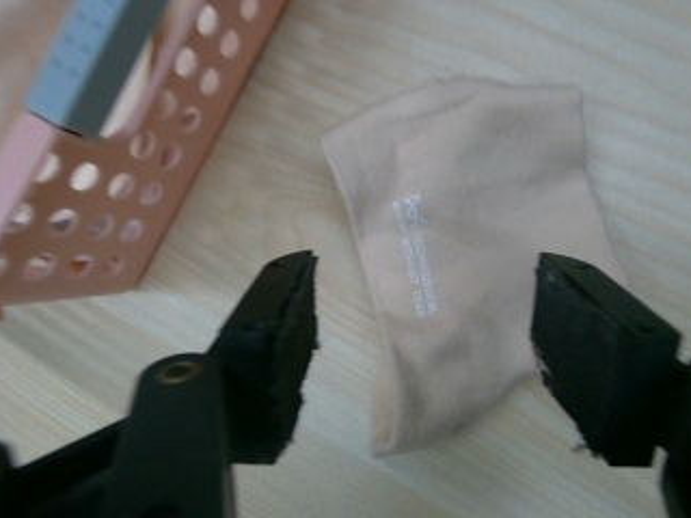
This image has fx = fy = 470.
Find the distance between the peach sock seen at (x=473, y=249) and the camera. 0.164 m
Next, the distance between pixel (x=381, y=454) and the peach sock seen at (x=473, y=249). 0.082 m
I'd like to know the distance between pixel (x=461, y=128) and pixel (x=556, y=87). 0.037 m
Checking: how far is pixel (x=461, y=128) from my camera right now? 0.159 m
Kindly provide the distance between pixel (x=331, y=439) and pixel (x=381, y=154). 0.107 m
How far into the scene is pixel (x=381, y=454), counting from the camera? 0.171 m
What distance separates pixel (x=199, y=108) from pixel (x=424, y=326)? 0.111 m
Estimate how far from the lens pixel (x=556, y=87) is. 0.159 m
